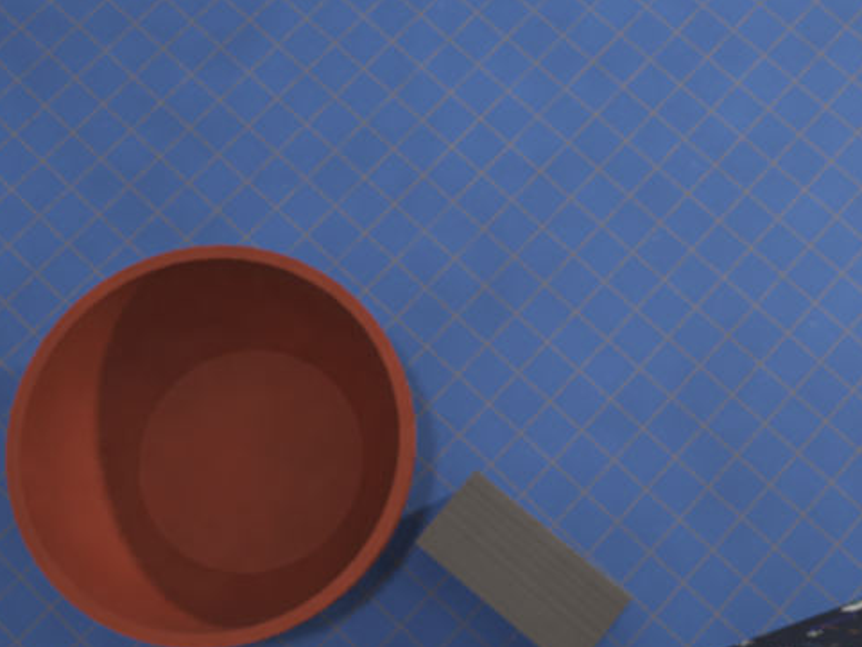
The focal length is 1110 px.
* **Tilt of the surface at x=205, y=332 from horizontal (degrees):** 56
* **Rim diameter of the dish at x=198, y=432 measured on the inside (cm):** 10.9
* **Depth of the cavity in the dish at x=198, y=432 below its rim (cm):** 4.7
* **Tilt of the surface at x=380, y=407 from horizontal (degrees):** 62
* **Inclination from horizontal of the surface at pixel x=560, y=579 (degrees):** 0
